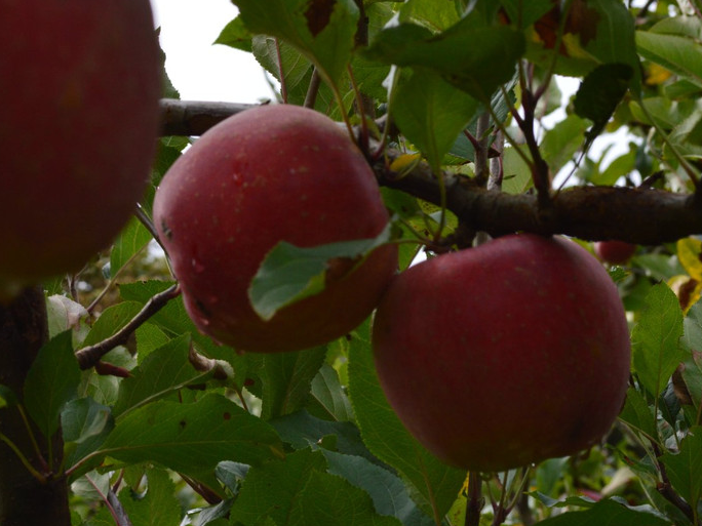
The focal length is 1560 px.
Question: How far from the camera would you say the green leaf at pixel (397, 435) is?
Answer: 560 millimetres from the camera.

